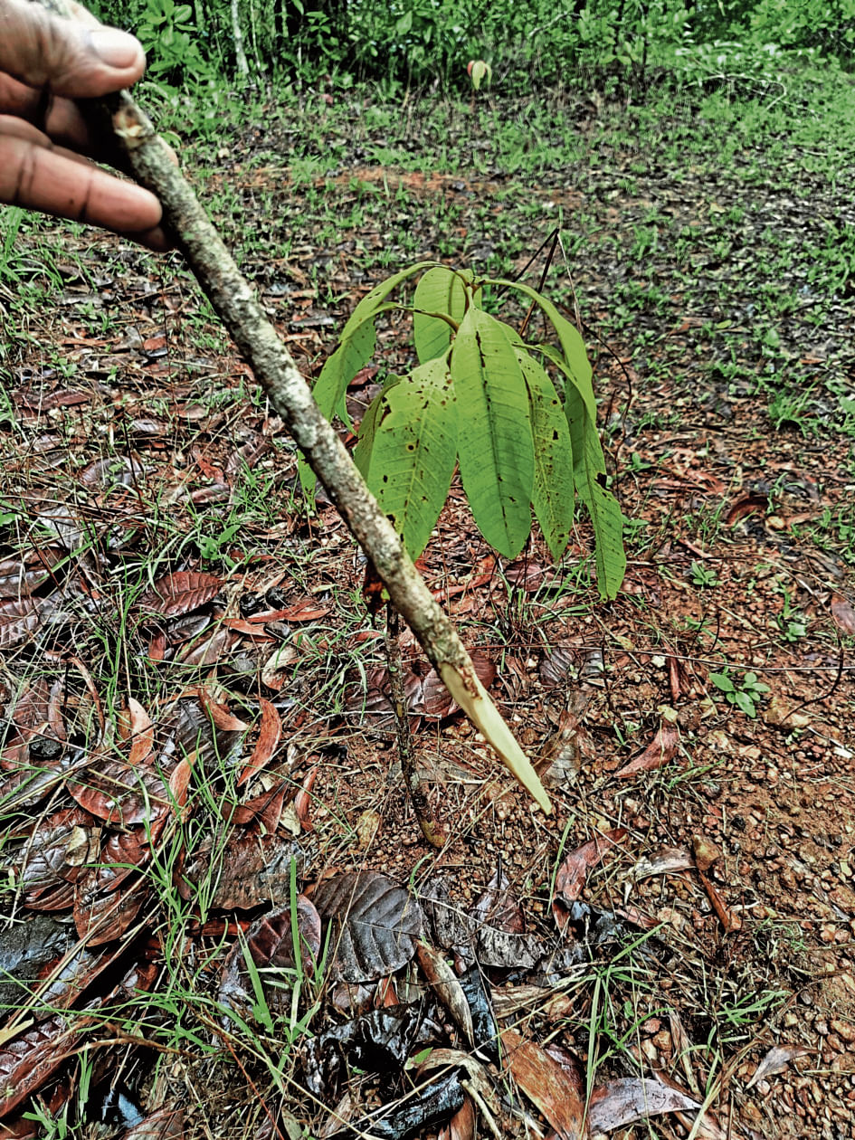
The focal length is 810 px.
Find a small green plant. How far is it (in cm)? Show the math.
Location: (479, 420)
Endpoints: (360, 301), (625, 565)
Span in pixels = √((625 − 360)² + (565 − 301)²) = 374 px
Physical span ≈ 27.5 cm
Distance from the camera = focal length × physical span / span in pixels = 810 × 27.5 / 374 = 59.6 cm
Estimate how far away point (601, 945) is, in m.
0.747
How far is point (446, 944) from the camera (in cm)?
74.6
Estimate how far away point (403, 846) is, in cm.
81.5
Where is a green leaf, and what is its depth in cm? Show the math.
Location: (494, 431)
Endpoints: (478, 310), (509, 556)
Span in pixels = √((509 − 478)² + (556 − 310)²) = 248 px
Physical span ≈ 17.6 cm
Distance from the camera = focal length × physical span / span in pixels = 810 × 17.6 / 248 = 57.5 cm
